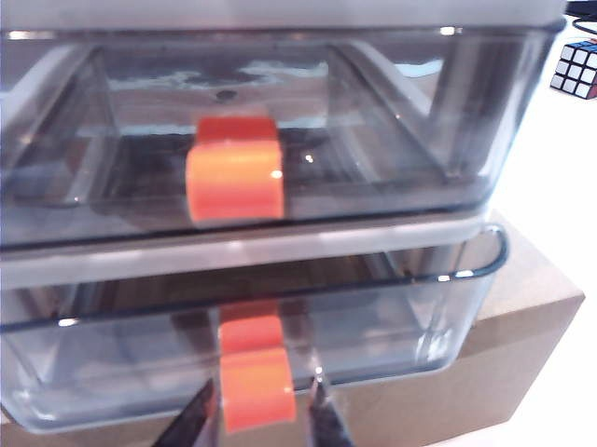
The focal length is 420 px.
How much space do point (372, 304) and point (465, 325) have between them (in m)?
0.034

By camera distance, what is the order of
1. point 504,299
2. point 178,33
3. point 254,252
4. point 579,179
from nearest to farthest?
point 178,33 → point 254,252 → point 504,299 → point 579,179

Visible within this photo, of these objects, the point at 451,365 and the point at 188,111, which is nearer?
the point at 188,111

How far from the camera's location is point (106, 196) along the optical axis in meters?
0.083

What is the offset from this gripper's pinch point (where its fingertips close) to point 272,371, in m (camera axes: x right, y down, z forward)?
(0.001, -0.003, 0.005)

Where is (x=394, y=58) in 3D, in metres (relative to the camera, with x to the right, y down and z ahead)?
(0.016, -0.031, 0.079)

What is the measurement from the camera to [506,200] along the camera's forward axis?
0.381 meters

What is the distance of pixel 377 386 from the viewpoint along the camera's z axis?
15.7 centimetres

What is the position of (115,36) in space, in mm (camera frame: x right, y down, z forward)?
(-31, -30, 68)

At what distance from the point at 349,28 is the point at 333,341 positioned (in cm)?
8.1

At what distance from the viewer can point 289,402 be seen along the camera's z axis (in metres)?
0.097

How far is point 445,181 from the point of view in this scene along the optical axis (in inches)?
3.96

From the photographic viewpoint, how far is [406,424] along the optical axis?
0.182 meters

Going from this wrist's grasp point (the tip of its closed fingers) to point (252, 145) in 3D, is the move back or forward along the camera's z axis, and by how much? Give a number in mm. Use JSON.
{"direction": "back", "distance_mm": 20}

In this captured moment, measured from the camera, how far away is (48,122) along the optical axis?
75mm

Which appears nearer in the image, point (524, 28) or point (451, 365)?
point (524, 28)

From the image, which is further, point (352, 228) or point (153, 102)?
point (352, 228)

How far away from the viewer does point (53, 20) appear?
65mm

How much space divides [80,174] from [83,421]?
2.95 inches

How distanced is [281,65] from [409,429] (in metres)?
0.169

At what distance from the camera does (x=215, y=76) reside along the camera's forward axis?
0.247 ft

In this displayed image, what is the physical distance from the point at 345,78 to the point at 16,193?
6.6 cm

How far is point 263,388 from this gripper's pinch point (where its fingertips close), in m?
0.002

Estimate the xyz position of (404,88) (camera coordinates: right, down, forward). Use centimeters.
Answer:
(1.9, -2.7, 8.4)

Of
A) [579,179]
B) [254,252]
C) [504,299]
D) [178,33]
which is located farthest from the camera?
[579,179]

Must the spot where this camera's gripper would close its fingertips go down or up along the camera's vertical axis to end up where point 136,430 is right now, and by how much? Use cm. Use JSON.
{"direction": "down", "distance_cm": 2.8}

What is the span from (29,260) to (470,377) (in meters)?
0.158
